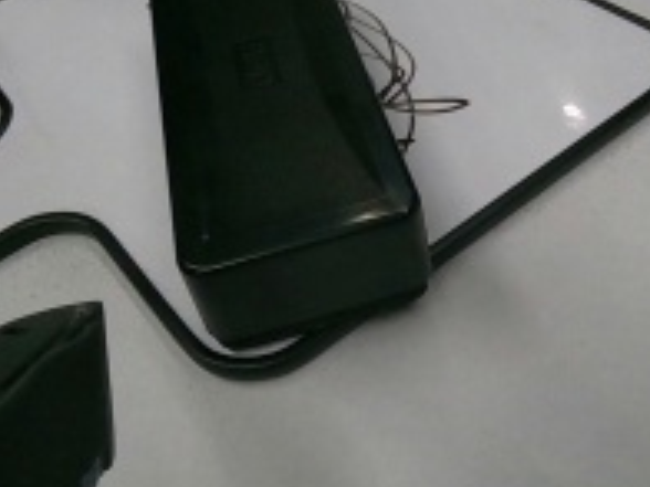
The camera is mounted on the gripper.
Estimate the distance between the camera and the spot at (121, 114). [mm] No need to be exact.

about 225 mm

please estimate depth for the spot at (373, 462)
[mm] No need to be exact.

about 142 mm

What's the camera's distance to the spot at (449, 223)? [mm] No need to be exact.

about 174 mm

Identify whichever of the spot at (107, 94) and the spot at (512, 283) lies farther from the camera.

the spot at (107, 94)

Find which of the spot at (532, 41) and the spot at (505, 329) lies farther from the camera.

the spot at (532, 41)

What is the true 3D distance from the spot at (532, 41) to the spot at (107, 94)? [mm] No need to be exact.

about 132 mm

